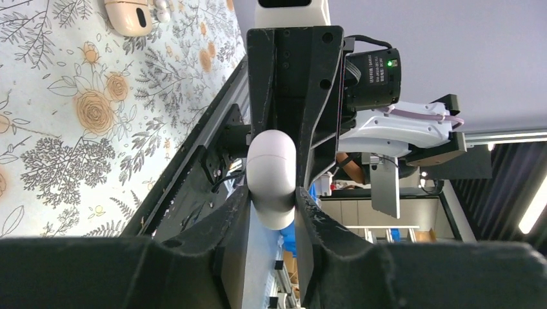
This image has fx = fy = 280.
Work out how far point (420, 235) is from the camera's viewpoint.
Looks like 167.2 inches.
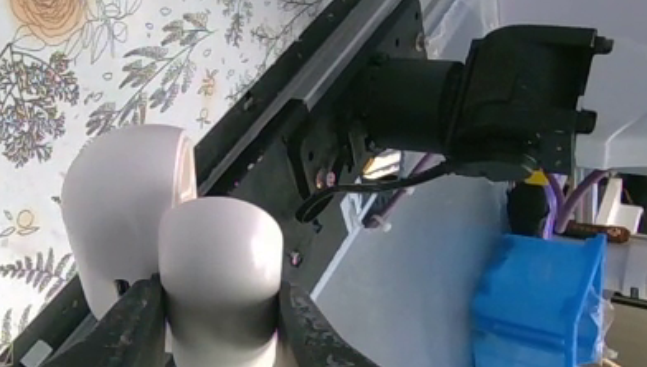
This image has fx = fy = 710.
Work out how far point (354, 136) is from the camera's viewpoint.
Looks like 18.8 inches.
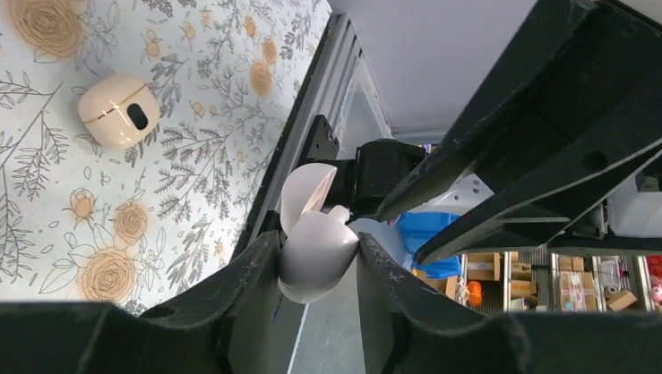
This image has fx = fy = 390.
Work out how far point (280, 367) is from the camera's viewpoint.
Looks like 17.5 inches.
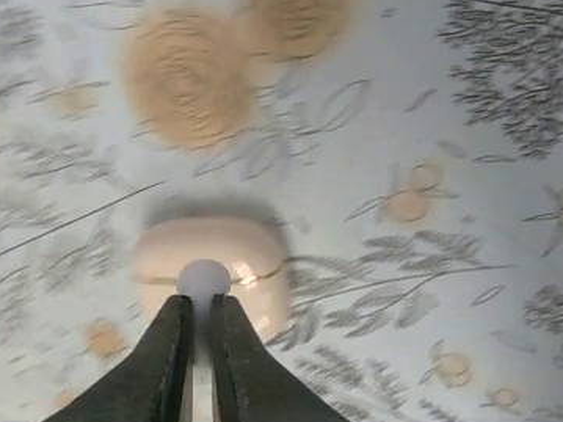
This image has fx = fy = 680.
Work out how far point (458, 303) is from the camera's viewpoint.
Looks like 8.8 inches.
